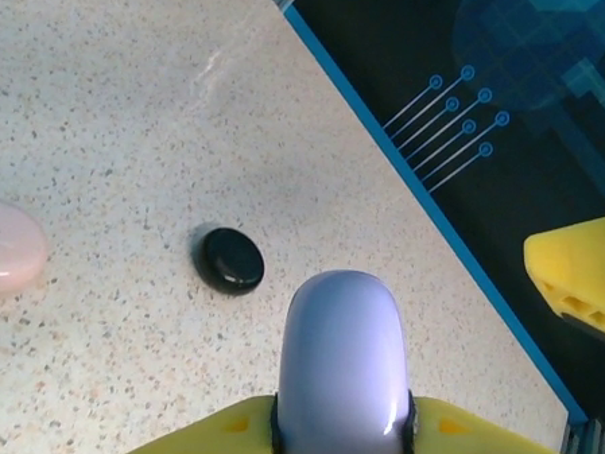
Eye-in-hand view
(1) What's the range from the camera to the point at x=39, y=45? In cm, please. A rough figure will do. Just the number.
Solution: 38
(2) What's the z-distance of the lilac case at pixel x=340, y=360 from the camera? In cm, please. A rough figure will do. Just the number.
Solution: 8
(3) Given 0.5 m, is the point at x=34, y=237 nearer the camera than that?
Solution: yes
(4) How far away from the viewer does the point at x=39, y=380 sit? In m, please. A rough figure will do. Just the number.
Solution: 0.25
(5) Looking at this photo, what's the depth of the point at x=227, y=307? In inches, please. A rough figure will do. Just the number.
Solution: 14
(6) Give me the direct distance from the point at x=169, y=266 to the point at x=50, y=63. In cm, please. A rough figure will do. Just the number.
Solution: 17
